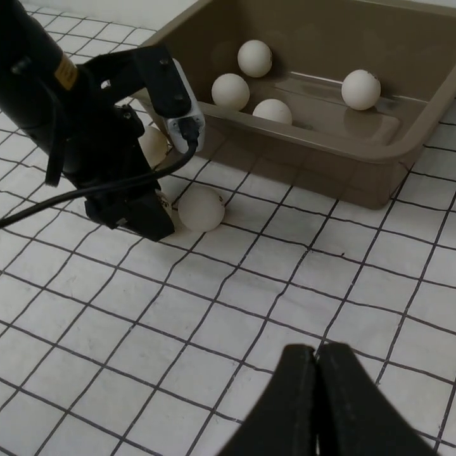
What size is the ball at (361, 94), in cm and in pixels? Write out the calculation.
Actual size: about 4.0 cm
Edges: (361, 69), (361, 109)
Apparent size = 109 - 69 = 40 px
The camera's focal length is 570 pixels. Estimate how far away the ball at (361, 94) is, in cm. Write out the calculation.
Distance from the camera = focal length * actual size / apparent size = 570 * 4.0 / 40 = 57.0 cm
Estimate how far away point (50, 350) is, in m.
0.45
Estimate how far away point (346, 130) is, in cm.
59.6
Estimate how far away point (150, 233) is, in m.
0.49
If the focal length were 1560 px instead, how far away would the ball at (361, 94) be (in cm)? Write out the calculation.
Distance from the camera = focal length * actual size / apparent size = 1560 * 4.0 / 40 = 156.0 cm
